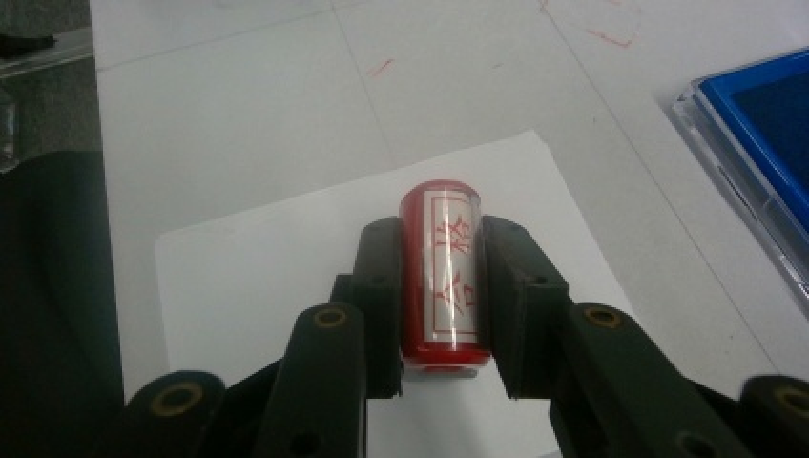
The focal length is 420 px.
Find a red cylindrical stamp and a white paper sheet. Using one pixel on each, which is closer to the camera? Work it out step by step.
Red cylindrical stamp: at (439, 212), depth ≈ 9.6 cm
White paper sheet: at (250, 264), depth ≈ 14.5 cm
Comparison: 9.6 < 14.5
Closer: red cylindrical stamp
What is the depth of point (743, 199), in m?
0.153
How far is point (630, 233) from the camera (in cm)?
15.0
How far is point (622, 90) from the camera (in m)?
0.173
